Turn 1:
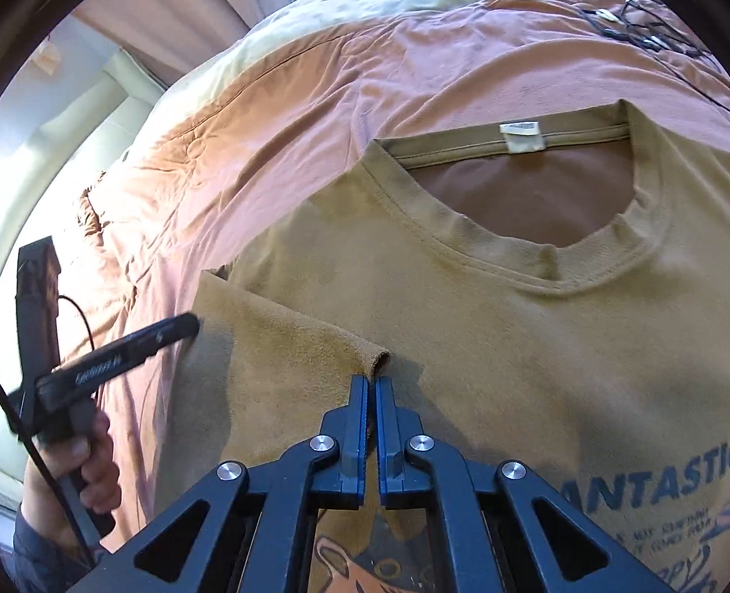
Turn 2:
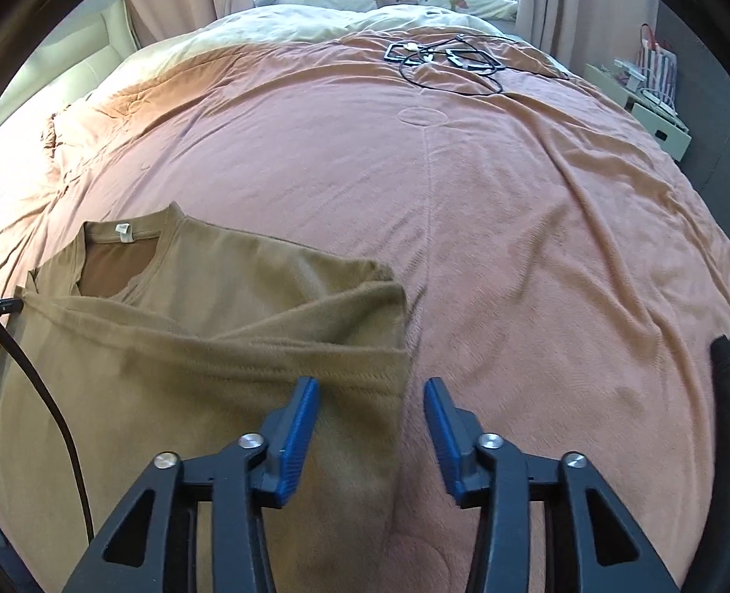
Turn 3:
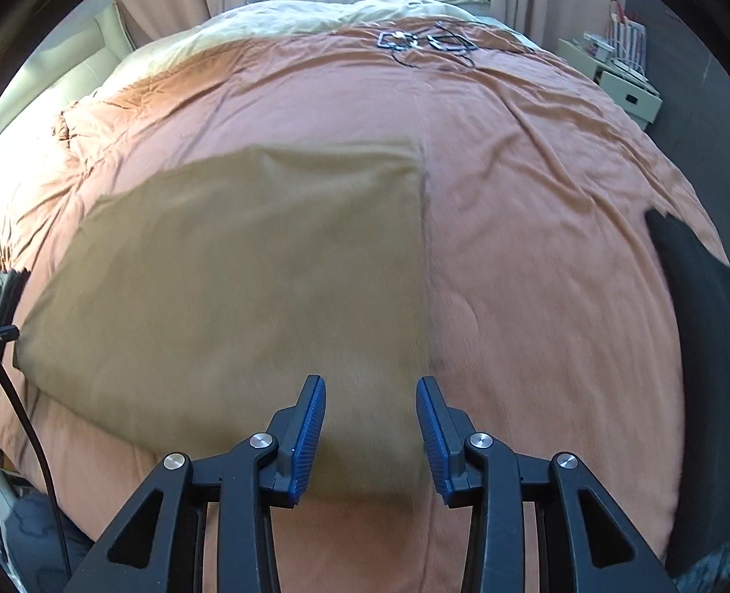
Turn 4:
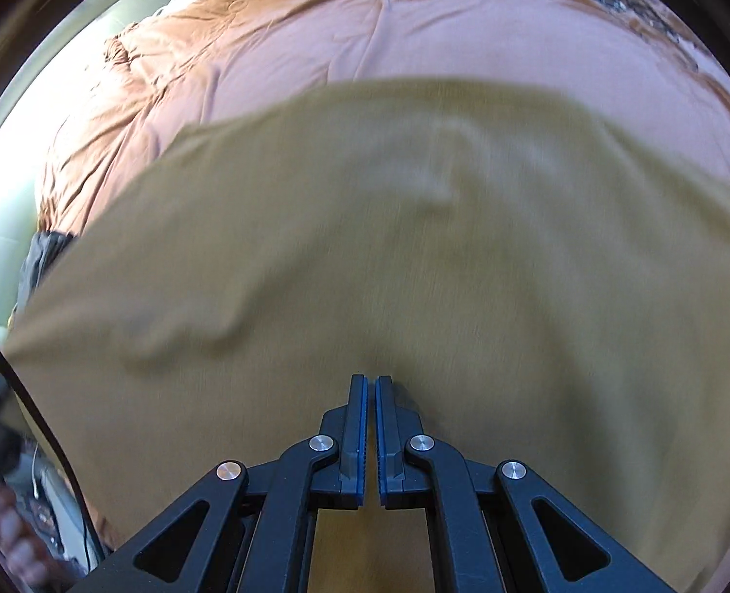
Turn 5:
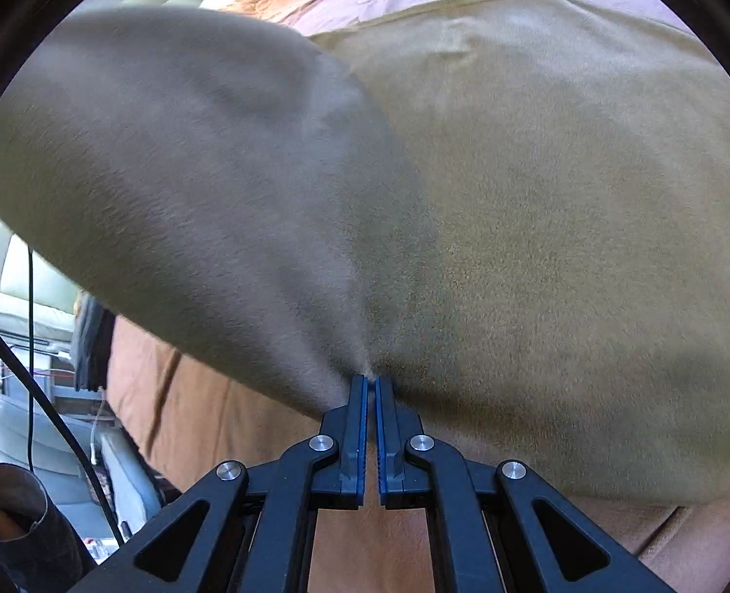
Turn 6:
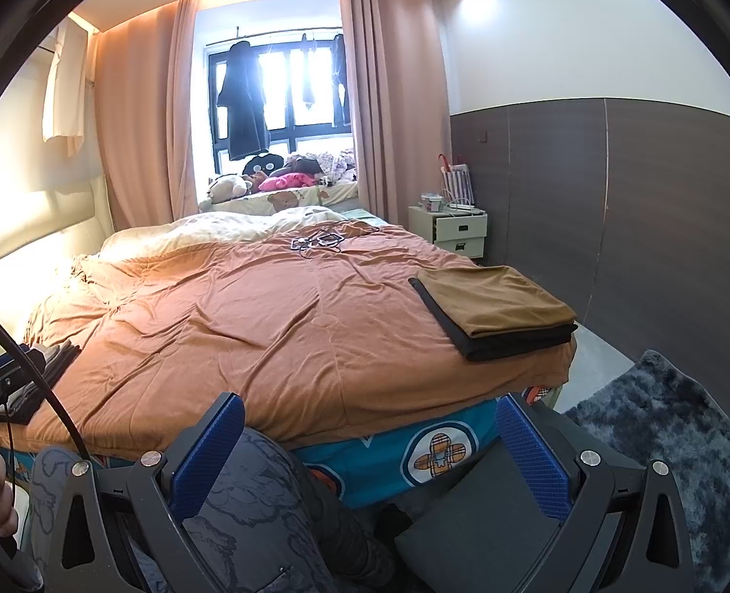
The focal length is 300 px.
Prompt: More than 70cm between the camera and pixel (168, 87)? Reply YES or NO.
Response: YES

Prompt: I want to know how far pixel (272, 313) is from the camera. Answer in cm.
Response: 59.8

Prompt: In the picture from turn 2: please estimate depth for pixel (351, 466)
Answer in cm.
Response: 12.6

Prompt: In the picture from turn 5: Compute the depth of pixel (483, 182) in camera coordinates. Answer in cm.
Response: 12.5

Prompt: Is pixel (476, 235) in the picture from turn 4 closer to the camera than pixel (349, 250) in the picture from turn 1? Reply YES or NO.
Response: YES

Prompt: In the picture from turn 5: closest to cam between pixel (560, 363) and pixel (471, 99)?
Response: pixel (560, 363)

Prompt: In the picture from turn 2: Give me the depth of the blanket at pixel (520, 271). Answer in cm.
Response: 20.1

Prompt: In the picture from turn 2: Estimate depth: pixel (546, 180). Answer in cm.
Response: 24.8

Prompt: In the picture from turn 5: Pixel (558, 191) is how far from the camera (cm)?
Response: 11.2

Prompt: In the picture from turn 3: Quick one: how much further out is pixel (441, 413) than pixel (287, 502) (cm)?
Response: 2.9

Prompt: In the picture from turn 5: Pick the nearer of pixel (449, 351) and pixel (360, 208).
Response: pixel (449, 351)

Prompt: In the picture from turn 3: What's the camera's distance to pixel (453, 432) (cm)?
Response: 8.3

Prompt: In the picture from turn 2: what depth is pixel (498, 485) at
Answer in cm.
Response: 5.9

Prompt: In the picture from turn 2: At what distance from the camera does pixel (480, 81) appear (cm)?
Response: 36.3

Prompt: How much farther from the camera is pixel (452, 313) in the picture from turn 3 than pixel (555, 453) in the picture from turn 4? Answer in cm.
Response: 10.3

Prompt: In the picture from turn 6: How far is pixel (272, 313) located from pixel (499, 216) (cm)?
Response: 181.8

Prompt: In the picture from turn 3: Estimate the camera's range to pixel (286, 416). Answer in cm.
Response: 9.5

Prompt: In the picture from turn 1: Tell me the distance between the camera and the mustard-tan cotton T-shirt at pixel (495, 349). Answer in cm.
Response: 12.2

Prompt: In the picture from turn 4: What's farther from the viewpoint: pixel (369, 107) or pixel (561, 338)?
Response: pixel (369, 107)

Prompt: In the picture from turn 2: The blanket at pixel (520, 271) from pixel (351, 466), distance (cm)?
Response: 16.7

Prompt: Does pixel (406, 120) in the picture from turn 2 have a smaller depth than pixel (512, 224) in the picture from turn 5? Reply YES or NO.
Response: NO

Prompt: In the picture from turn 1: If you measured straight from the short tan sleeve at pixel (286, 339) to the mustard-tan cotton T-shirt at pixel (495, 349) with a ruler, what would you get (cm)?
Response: 10.7

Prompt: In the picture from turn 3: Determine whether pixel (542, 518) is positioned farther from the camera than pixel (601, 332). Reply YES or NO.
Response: NO

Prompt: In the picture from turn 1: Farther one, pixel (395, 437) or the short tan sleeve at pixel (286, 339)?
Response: short tan sleeve at pixel (286, 339)

